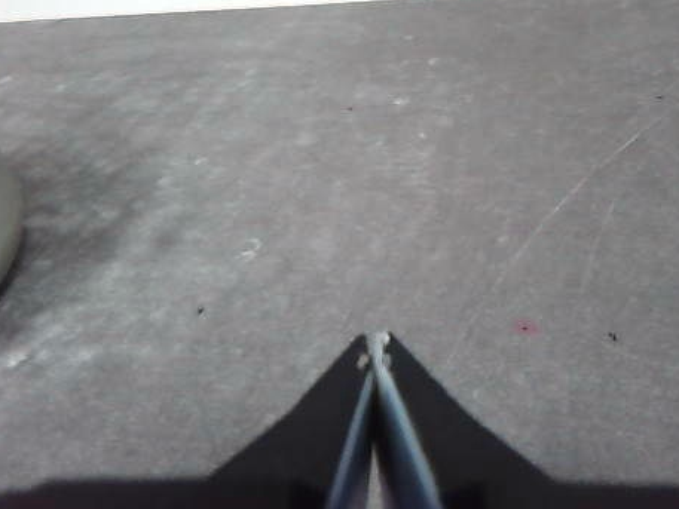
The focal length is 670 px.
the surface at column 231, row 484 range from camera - 5.9 cm
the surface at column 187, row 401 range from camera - 29.2 cm
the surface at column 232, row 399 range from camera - 28.9 cm
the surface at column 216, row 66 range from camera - 62.6 cm
